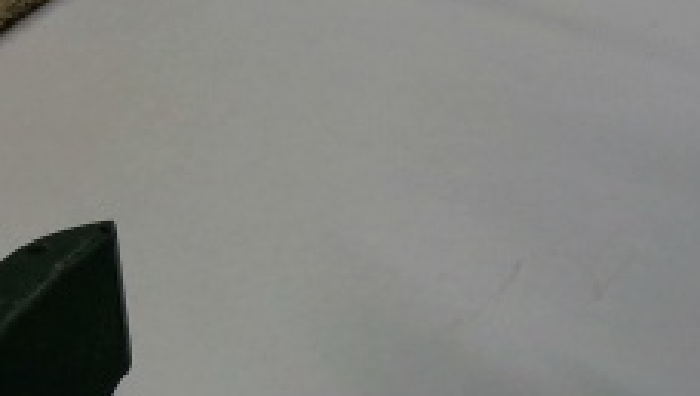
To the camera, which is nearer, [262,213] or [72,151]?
[262,213]

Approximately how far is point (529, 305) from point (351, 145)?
0.233 feet

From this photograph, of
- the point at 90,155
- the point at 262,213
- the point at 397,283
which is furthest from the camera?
the point at 90,155

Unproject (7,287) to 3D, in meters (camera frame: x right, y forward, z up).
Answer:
(-0.038, 0.076, -0.010)

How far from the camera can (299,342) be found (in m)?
0.154

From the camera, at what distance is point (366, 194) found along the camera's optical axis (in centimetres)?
17.8

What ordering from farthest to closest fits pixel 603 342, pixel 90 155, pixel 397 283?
pixel 90 155 → pixel 397 283 → pixel 603 342

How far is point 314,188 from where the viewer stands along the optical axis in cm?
18.4

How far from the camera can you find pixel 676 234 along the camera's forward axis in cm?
14.8

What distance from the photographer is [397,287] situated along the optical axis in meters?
0.157

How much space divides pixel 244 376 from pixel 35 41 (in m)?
0.189

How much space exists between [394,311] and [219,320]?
0.043 metres

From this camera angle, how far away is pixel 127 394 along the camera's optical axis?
0.511 feet

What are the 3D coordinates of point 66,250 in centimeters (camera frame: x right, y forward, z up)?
(-3.5, 8.4, -0.7)

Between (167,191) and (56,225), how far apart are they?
34 millimetres

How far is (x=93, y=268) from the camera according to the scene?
0.085 meters

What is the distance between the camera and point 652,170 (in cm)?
16.1

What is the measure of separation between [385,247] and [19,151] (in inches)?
5.39

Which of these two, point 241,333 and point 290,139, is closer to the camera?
point 241,333

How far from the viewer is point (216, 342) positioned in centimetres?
15.9

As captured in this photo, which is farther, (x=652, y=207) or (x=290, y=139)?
(x=290, y=139)

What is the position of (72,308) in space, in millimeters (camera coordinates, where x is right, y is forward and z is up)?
(-33, 81, -13)

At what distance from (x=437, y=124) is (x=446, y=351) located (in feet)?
0.231
